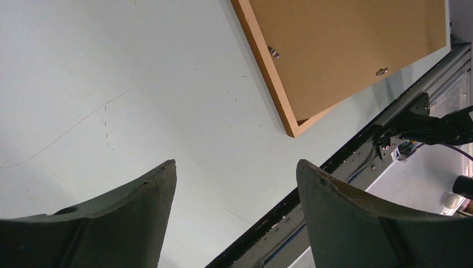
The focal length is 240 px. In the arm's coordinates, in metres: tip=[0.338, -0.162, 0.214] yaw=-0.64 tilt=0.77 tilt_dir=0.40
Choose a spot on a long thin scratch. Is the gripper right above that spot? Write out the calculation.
Long thin scratch: pixel (120, 95)
Going straight down, the gripper lands at: (171, 117)
Gap right in the image ≈ -0.059 m
Gap up in the image ≈ 0.033 m
Image right, in the arm's axes = (cos(yaw), sin(yaw)) = (cos(-0.64), sin(-0.64)) = (0.802, -0.597)
Image up, in the arm's axes = (-sin(yaw), cos(yaw)) = (0.597, 0.802)
Move = gap right · image right + gap up · image up = -0.059 · (0.802, -0.597) + 0.033 · (0.597, 0.802) = (-0.028, 0.062) m
Goal = tip + move = (0.338, -0.162) + (-0.028, 0.062) = (0.310, -0.100) m
Length of the move = √((-0.028)² + 0.062²) = 0.068 m
Lined up (within 0.02 m)? 0.068 ≥ 0.02, so no
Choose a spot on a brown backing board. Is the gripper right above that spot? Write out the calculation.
Brown backing board: pixel (339, 39)
Going straight down, the gripper lands at: (171, 117)
Gap right in the image ≈ 0.279 m
Gap up in the image ≈ 0.114 m
Image right, in the arm's axes = (cos(yaw), sin(yaw)) = (cos(-0.64), sin(-0.64)) = (0.802, -0.597)
Image up, in the arm's axes = (-sin(yaw), cos(yaw)) = (0.597, 0.802)
Move = gap right · image right + gap up · image up = 0.279 · (0.802, -0.597) + 0.114 · (0.597, 0.802) = (0.292, -0.075) m
Goal = tip + move = (0.338, -0.162) + (0.292, -0.075) = (0.630, -0.237) m
Length of the move = √(0.292² + (-0.075)²) = 0.301 m
Lined up (within 0.02 m)? 0.301 ≥ 0.02, so no
